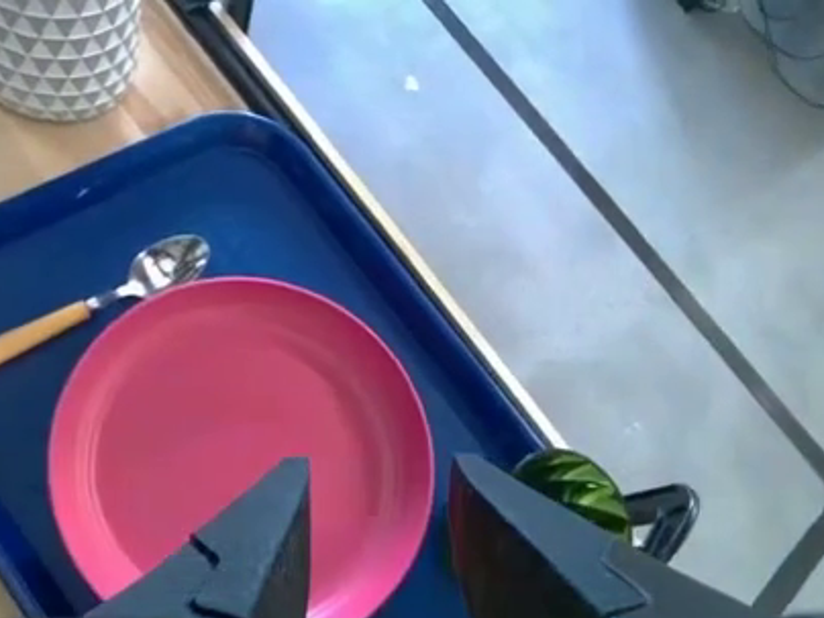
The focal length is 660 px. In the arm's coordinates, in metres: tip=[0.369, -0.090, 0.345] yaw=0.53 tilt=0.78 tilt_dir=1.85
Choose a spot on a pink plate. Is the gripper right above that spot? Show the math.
Pink plate: at (237, 378)
Going straight down, the gripper lands at: (207, 601)
Offset right in the image ~ 0.010 m
Offset up in the image ~ 0.151 m
Image right, in the arm's axes = (cos(yaw), sin(yaw)) = (cos(0.53), sin(0.53)) = (0.863, 0.506)
Image up, in the arm's axes = (-sin(yaw), cos(yaw)) = (-0.506, 0.863)
Move = offset right * image right + offset up * image up = 0.010 * (0.863, 0.506) + 0.151 * (-0.506, 0.863) = (-0.068, 0.135) m
Target = tip + move = (0.369, -0.090) + (-0.068, 0.135) = (0.301, 0.045) m
Distance to move = sqrt((-0.068)**2 + 0.135**2) = 0.151 m
Lined up (within 0.02 m)? 0.151 >= 0.02, so no
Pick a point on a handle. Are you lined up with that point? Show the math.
Handle: at (23, 337)
Going straight down, the gripper lands at: (207, 601)
Offset right in the image ~ -0.135 m
Offset up in the image ~ 0.163 m
Image right, in the arm's axes = (cos(yaw), sin(yaw)) = (cos(0.53), sin(0.53)) = (0.863, 0.506)
Image up, in the arm's axes = (-sin(yaw), cos(yaw)) = (-0.506, 0.863)
Move = offset right * image right + offset up * image up = -0.135 * (0.863, 0.506) + 0.163 * (-0.506, 0.863) = (-0.199, 0.072) m
Target = tip + move = (0.369, -0.090) + (-0.199, 0.072) = (0.170, -0.018) m
Distance to move = sqrt((-0.199)**2 + 0.072**2) = 0.212 m
Lined up (within 0.02 m)? 0.212 >= 0.02, so no
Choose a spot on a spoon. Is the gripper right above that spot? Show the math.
Spoon: at (170, 264)
Going straight down, the gripper lands at: (207, 601)
Offset right in the image ~ -0.045 m
Offset up in the image ~ 0.229 m
Image right, in the arm's axes = (cos(yaw), sin(yaw)) = (cos(0.53), sin(0.53)) = (0.863, 0.506)
Image up, in the arm's axes = (-sin(yaw), cos(yaw)) = (-0.506, 0.863)
Move = offset right * image right + offset up * image up = -0.045 * (0.863, 0.506) + 0.229 * (-0.506, 0.863) = (-0.155, 0.175) m
Target = tip + move = (0.369, -0.090) + (-0.155, 0.175) = (0.214, 0.085) m
Distance to move = sqrt((-0.155)**2 + 0.175**2) = 0.234 m
Lined up (within 0.02 m)? 0.234 >= 0.02, so no
